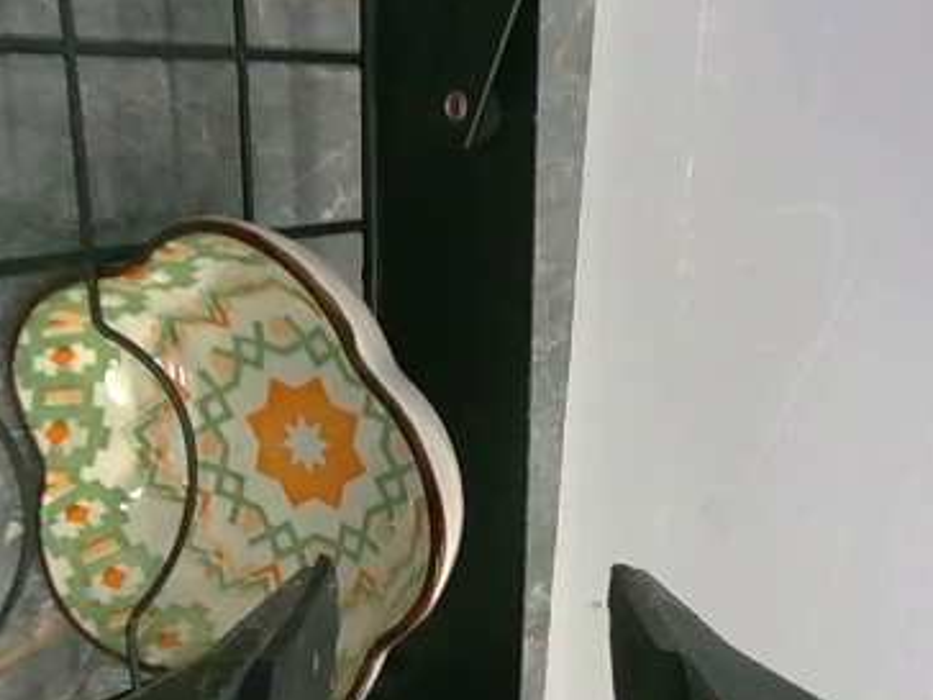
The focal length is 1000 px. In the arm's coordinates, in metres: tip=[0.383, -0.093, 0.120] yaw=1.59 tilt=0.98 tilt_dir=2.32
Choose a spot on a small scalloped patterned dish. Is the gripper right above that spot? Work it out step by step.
Small scalloped patterned dish: pixel (247, 457)
Where the gripper would land: (142, 463)
Error right in the image: about 0.020 m
Error up in the image: about -0.001 m
Image right, in the arm's axes = (cos(yaw), sin(yaw)) = (cos(1.59), sin(1.59)) = (-0.019, 1.000)
Image up, in the arm's axes = (-sin(yaw), cos(yaw)) = (-1.000, -0.019)
Move = error right * image right + error up * image up = 0.020 * (-0.019, 1.000) + (-0.001) * (-1.000, -0.019) = (0.001, 0.020) m
New position = tip + move = (0.383, -0.093) + (0.001, 0.020) = (0.384, -0.073) m
Distance to move = sqrt(0.001^2 + 0.020^2) = 0.02002 m
Lined up (within 0.02 m)? 0.02002 >= 0.02, so no
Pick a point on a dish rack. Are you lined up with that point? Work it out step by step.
Dish rack: pixel (442, 214)
Where the gripper would land: (142, 463)
Error right in the image: about 0.055 m
Error up in the image: about 0.049 m
Image right, in the arm's axes = (cos(yaw), sin(yaw)) = (cos(1.59), sin(1.59)) = (-0.019, 1.000)
Image up, in the arm's axes = (-sin(yaw), cos(yaw)) = (-1.000, -0.019)
Move = error right * image right + error up * image up = 0.055 * (-0.019, 1.000) + 0.049 * (-1.000, -0.019) = (-0.050, 0.054) m
New position = tip + move = (0.383, -0.093) + (-0.050, 0.054) = (0.333, -0.039) m
Distance to move = sqrt((-0.050)^2 + 0.054^2) = 0.074 m
Lined up (within 0.02 m)? 0.074 >= 0.02, so no
